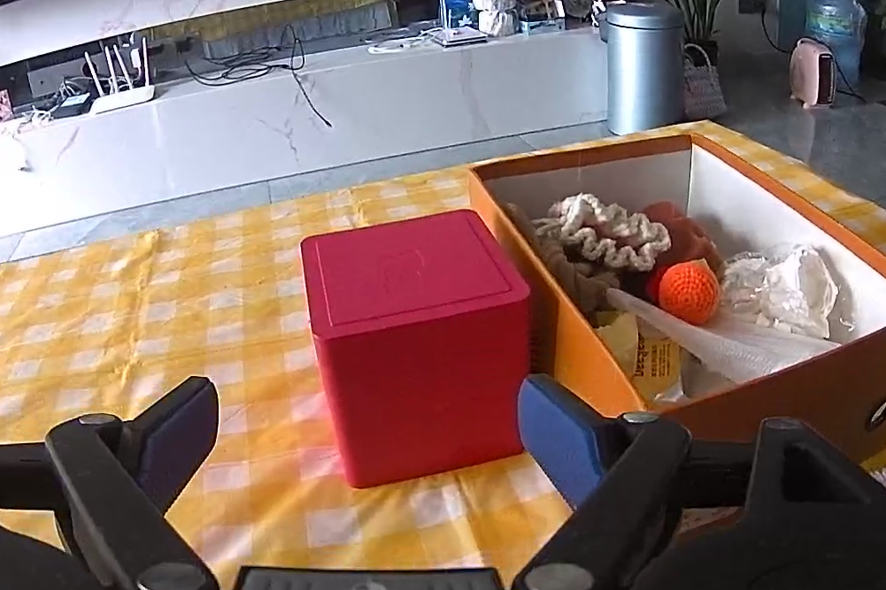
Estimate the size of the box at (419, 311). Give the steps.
Real size ≈ 15.6 cm
Opposite edges: (403, 220), (449, 470)
Size in the image = √((449 − 403)² + (470 − 220)²) = 254 px
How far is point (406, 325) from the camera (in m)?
0.327
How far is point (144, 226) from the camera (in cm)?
173.9
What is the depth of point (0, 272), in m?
0.696
